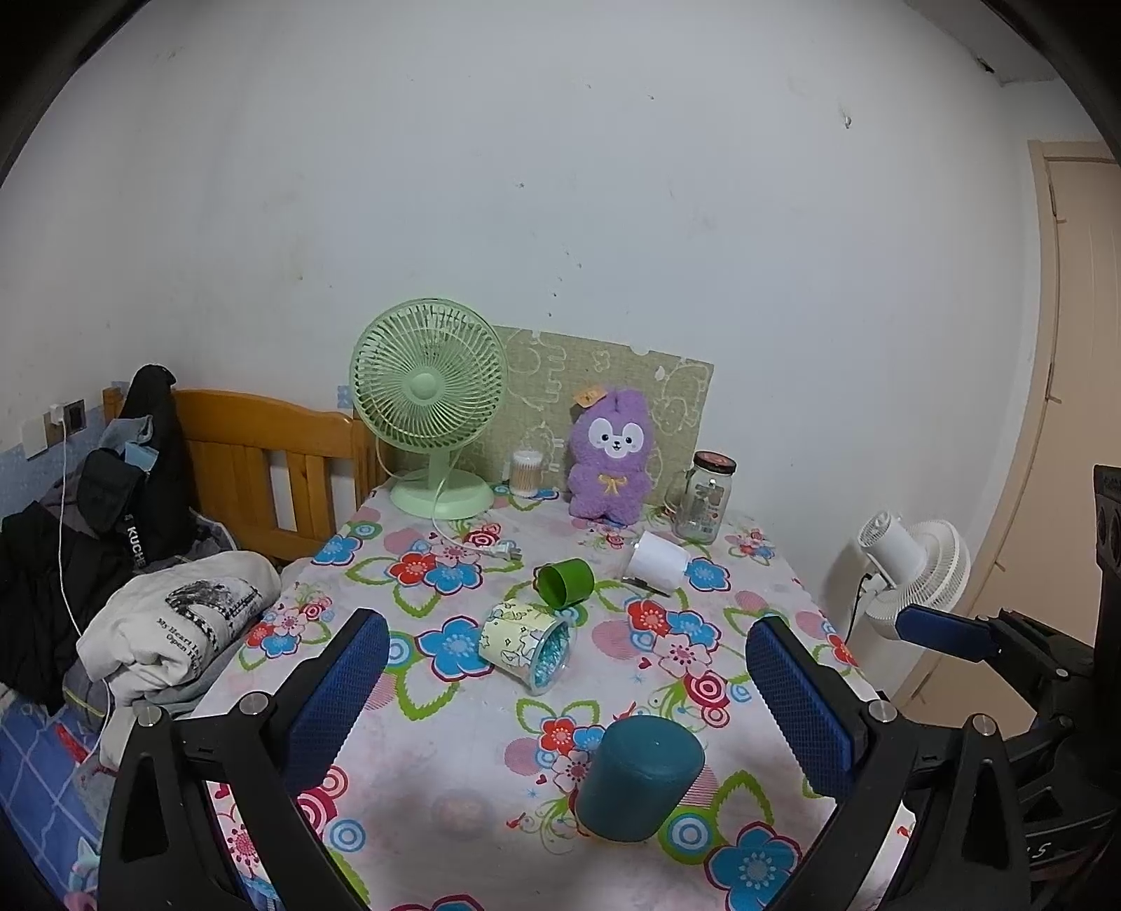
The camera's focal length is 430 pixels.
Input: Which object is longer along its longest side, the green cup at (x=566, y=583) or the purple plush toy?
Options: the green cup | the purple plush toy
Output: the purple plush toy
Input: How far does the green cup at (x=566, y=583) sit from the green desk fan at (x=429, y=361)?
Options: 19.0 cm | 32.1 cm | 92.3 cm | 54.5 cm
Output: 32.1 cm
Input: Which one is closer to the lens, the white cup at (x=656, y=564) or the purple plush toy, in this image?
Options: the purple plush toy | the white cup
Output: the white cup
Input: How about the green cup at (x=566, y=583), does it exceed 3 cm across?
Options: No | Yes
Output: Yes
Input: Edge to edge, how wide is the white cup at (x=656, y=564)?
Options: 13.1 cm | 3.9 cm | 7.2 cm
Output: 7.2 cm
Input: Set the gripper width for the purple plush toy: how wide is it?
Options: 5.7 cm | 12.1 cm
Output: 12.1 cm
